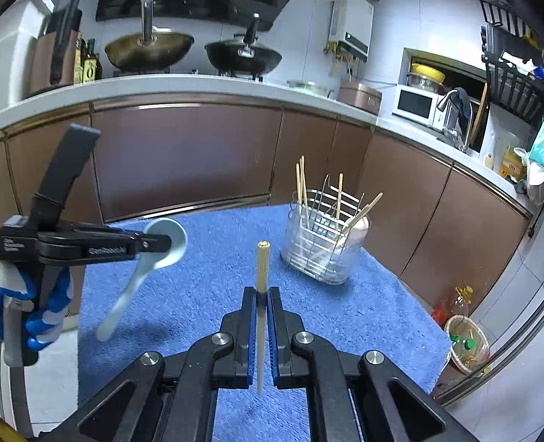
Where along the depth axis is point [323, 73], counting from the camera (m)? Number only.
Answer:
1.302
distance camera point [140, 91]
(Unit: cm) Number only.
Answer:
39.6
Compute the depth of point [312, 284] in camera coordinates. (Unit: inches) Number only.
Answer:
15.7
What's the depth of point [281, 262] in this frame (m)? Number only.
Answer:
0.438
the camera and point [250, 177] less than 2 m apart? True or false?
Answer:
True
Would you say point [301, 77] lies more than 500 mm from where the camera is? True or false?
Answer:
True
